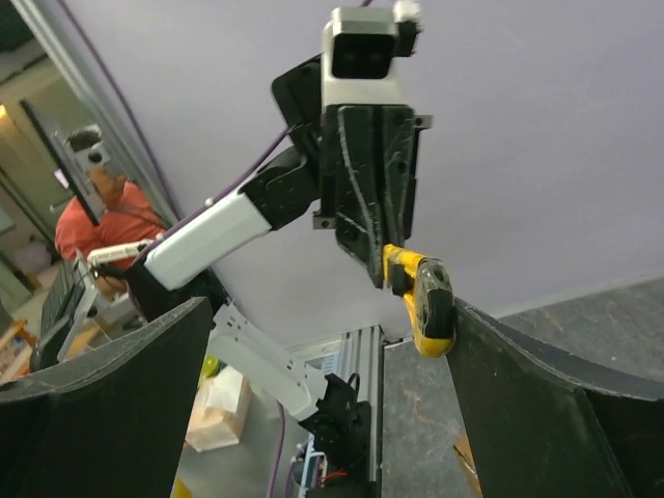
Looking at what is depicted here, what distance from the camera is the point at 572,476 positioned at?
0.07 metres

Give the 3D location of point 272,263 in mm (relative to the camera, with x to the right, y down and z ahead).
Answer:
(-125, 28, 878)

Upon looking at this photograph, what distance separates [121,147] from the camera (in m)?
0.79

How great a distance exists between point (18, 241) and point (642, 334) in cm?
408.1

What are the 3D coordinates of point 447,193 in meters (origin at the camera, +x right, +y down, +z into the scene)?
(0.218, -0.105, 0.751)

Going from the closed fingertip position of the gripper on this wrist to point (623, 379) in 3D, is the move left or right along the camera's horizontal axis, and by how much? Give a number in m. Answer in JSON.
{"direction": "right", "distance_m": 0.059}

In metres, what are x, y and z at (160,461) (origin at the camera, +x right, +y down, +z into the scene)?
(-0.045, 0.056, 0.106)

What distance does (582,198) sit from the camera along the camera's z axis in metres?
0.72

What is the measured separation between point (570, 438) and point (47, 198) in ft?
12.64

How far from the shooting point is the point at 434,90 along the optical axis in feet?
2.19

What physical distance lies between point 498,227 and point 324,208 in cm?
56.2

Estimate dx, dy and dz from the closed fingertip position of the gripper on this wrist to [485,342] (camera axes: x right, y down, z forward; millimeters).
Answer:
(44, 4, -40)

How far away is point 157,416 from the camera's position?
0.341 feet

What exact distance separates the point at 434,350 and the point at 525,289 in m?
0.78

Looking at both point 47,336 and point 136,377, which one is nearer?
point 136,377

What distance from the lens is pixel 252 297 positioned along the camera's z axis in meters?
0.93

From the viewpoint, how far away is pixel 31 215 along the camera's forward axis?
3.22 meters

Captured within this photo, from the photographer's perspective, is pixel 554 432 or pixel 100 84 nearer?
pixel 554 432

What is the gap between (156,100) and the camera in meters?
0.75

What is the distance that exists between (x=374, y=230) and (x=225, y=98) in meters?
0.58

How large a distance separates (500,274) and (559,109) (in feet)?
1.07

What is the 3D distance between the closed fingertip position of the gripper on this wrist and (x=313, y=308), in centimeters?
78.6

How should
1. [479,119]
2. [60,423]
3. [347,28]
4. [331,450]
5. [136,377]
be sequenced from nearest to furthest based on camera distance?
[60,423], [136,377], [347,28], [331,450], [479,119]

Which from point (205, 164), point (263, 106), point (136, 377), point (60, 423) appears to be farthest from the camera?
point (205, 164)

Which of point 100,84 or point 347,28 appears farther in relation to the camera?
point 100,84

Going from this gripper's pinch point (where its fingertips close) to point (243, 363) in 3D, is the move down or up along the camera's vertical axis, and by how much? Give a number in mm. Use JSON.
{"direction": "down", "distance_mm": 134}

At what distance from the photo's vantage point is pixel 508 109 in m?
0.67
